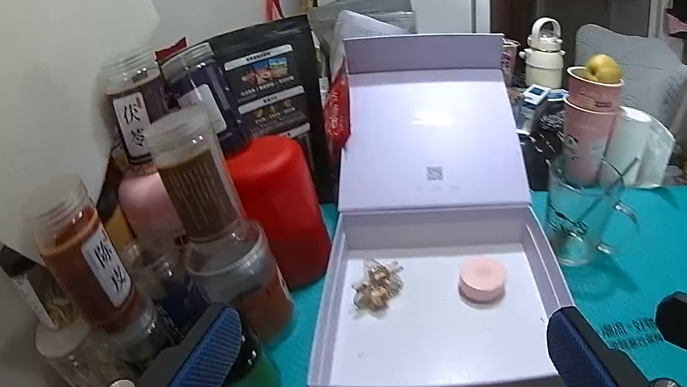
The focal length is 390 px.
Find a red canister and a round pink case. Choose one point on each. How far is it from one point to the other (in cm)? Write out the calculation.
Red canister: pixel (279, 204), depth ≈ 36.6 cm
Round pink case: pixel (482, 280), depth ≈ 38.0 cm
Gap across the image ≈ 21.6 cm
Depth gap = 38.0 - 36.6 = 1.4 cm
Straight-line distance = sqrt(gap across the image^2 + depth gap^2) = sqrt(21.6^2 + 1.4^2) = 21.6 cm
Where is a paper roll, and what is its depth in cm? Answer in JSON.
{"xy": [639, 146], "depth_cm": 49.4}
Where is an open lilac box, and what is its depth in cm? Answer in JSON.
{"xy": [329, 324], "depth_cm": 33.9}
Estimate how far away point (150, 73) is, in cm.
29.5
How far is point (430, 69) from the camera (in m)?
0.532
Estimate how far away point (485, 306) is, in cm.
37.7
